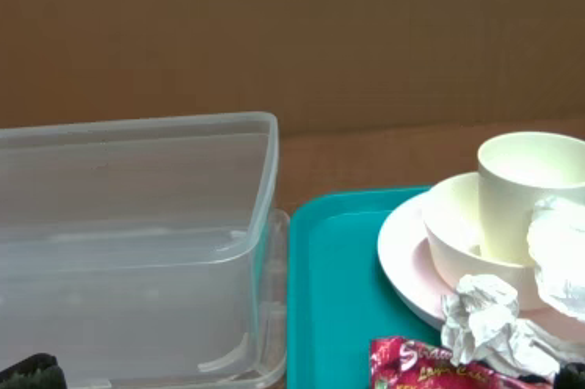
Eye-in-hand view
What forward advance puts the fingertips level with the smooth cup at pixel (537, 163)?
Counting only the direction the gripper points, the smooth cup at pixel (537, 163) is ahead of the jaw tips by 24.2 centimeters.

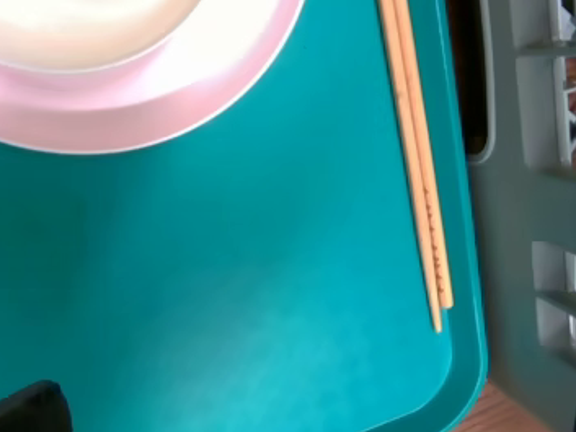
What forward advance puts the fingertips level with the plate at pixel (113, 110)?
Counting only the direction the gripper points, the plate at pixel (113, 110) is ahead of the jaw tips by 15.1 centimeters.

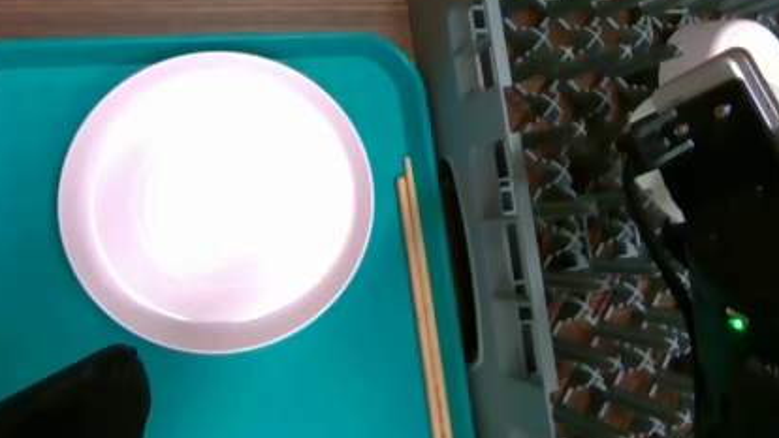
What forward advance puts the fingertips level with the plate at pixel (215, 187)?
Counting only the direction the gripper points, the plate at pixel (215, 187) is ahead of the jaw tips by 27.3 centimeters.

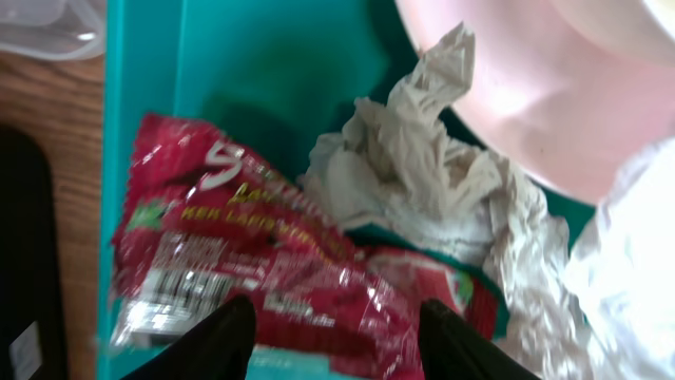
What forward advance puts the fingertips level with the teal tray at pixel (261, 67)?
Counting only the direction the gripper points, the teal tray at pixel (261, 67) is ahead of the jaw tips by 5.1 centimeters.

